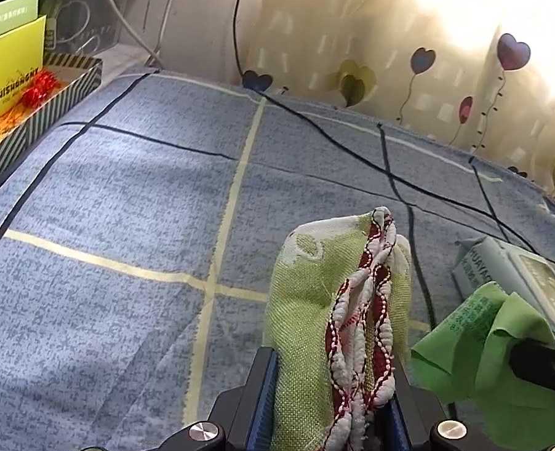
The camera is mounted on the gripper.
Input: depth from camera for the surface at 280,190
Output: 34.1 cm
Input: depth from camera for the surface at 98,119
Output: 35.2 cm
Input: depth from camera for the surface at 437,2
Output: 44.6 cm
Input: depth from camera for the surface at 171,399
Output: 18.0 cm
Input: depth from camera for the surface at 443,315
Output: 28.1 cm
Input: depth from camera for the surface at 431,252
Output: 34.3 cm
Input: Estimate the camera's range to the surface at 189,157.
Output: 33.8 cm
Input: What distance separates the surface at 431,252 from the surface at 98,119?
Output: 36.1 cm
